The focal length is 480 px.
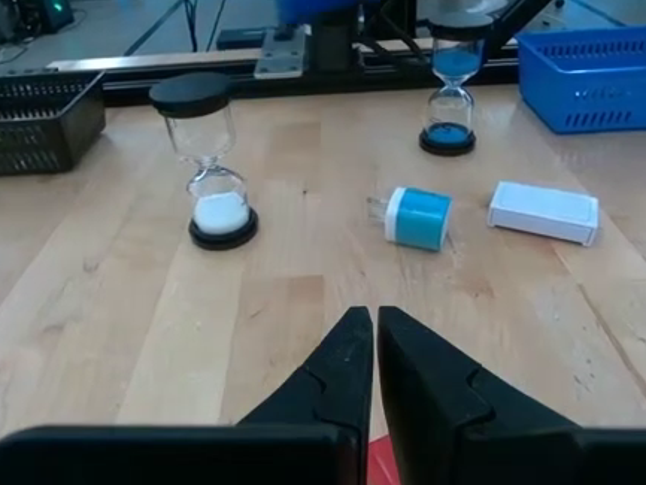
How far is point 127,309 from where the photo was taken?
271 mm

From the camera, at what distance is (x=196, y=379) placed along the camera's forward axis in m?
0.231

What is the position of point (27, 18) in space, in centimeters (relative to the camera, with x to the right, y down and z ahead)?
(-221.9, -168.2, 358.6)

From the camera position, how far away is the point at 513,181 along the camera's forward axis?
0.350 metres

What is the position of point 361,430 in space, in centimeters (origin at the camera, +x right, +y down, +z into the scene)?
(0.5, 2.4, 6.1)

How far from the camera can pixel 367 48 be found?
528 millimetres

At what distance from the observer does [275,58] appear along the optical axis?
20.84 inches

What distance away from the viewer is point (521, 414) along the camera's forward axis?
0.200 feet

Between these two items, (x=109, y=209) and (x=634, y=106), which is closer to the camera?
(x=109, y=209)

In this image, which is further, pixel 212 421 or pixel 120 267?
pixel 120 267

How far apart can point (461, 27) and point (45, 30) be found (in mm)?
4326

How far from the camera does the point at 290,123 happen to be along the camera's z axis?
17.84 inches

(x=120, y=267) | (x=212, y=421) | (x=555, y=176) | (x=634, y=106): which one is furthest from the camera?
(x=634, y=106)

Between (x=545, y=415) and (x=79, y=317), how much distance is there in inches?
10.44

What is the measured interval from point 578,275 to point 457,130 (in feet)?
0.536

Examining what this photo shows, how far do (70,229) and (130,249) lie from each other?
58 mm

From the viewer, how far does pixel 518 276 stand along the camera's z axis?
0.272 metres

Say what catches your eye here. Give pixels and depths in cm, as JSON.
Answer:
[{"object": "white hourglass", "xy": [209, 164], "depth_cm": 28.9}]
